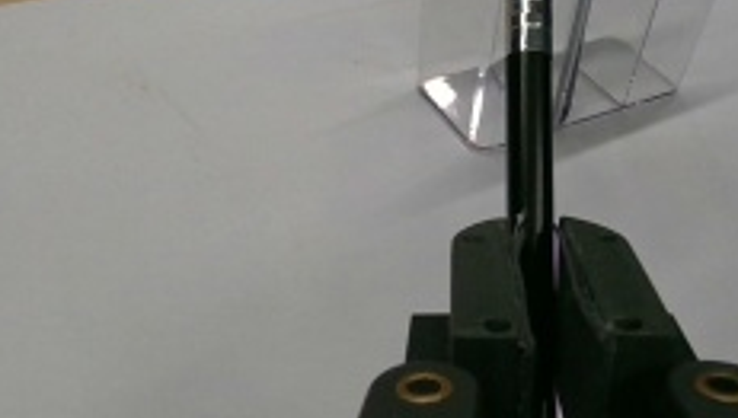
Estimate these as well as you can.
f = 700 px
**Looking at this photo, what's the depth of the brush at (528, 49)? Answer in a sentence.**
That's 93 mm.

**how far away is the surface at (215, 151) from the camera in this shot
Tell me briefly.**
Maybe 300 mm.

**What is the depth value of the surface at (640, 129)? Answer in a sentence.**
That's 318 mm.

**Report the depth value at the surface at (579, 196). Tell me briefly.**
About 283 mm.

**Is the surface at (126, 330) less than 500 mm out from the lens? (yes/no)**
yes

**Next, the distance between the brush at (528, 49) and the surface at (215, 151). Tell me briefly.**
Approximately 224 mm.

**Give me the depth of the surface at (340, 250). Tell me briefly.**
Depth: 260 mm.

